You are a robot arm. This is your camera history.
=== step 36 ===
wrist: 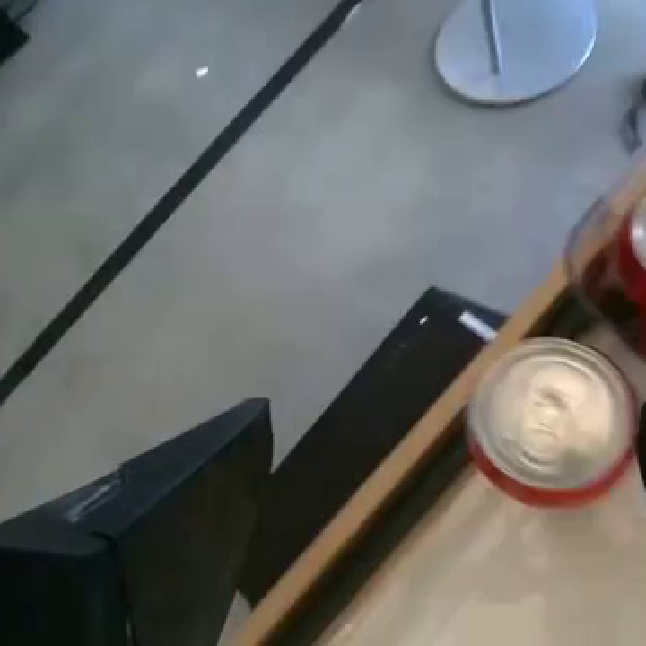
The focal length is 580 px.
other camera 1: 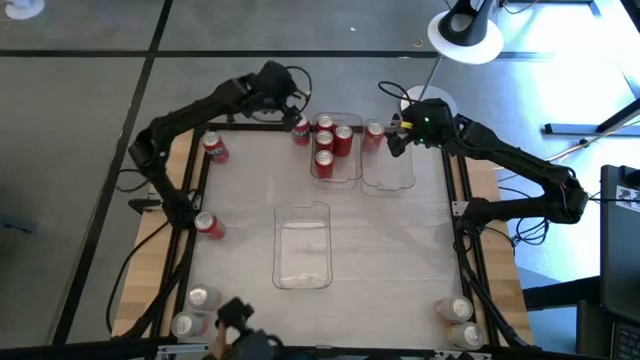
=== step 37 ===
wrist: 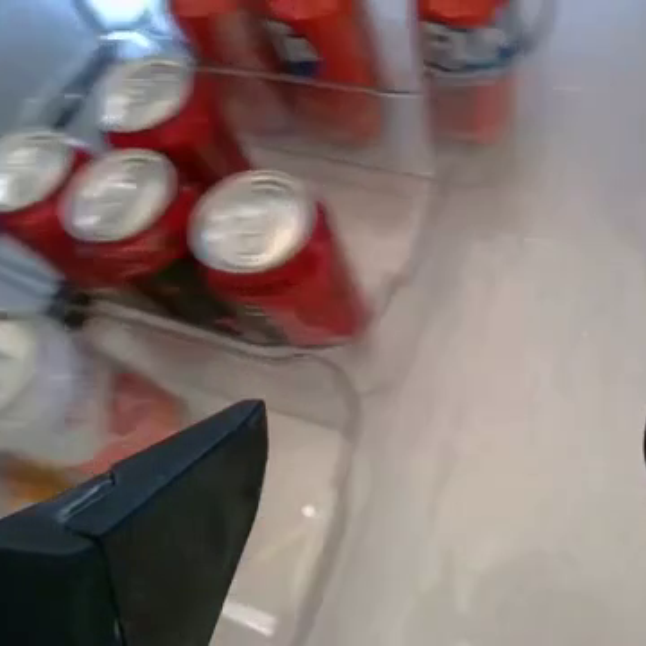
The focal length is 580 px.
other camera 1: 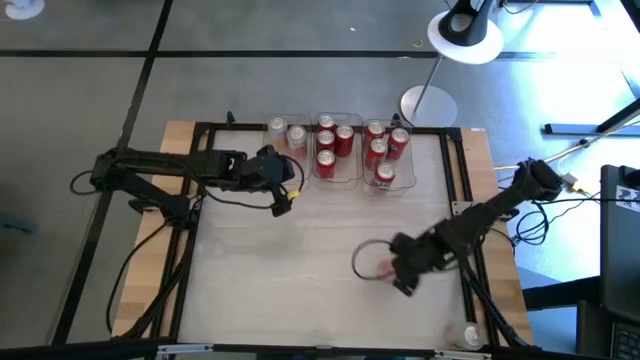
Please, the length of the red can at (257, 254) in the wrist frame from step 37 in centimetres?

~8.9 cm

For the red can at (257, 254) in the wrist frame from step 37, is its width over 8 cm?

no

